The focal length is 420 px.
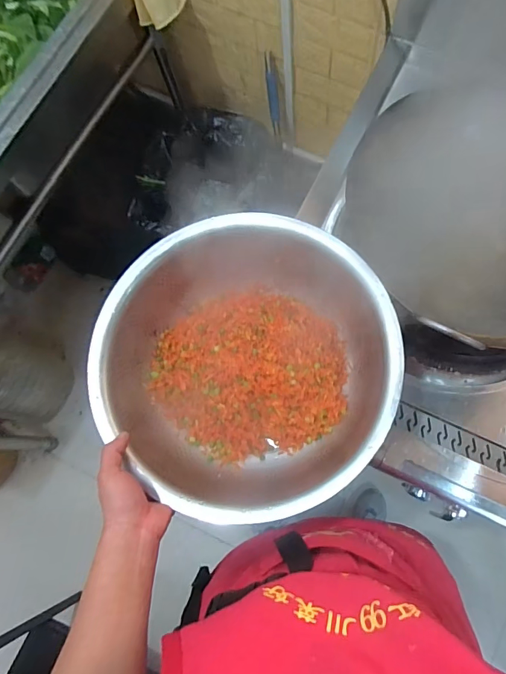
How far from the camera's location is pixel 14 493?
1.362 metres

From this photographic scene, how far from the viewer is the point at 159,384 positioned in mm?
623

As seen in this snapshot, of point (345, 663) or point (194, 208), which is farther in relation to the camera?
point (194, 208)

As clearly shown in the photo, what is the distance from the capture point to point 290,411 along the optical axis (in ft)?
1.914

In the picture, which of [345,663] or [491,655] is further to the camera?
[491,655]

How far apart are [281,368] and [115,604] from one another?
1.085ft

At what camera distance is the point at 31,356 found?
1280 millimetres

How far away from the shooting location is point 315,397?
585 millimetres

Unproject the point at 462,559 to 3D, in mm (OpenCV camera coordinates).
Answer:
(637, 676, 1147)

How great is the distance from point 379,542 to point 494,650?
0.992 meters

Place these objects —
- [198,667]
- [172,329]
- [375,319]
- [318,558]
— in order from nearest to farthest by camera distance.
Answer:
[198,667] → [318,558] → [375,319] → [172,329]

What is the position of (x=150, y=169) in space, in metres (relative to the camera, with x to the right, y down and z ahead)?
(-0.251, -0.421, 1.160)

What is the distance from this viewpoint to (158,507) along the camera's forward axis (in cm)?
47.6

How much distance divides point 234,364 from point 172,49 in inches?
36.63

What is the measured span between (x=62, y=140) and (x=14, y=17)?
0.246 metres

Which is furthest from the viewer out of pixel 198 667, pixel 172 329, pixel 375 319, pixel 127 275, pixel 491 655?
pixel 491 655

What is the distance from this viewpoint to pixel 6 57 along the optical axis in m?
0.984

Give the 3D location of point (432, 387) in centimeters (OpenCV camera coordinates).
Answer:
(29.0, 8.4, 63.7)

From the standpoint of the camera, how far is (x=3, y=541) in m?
1.339

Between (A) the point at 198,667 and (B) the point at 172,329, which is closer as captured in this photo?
(A) the point at 198,667

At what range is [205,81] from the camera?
120.0 centimetres

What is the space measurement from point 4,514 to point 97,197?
3.279 ft

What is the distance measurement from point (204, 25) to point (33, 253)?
2.827ft
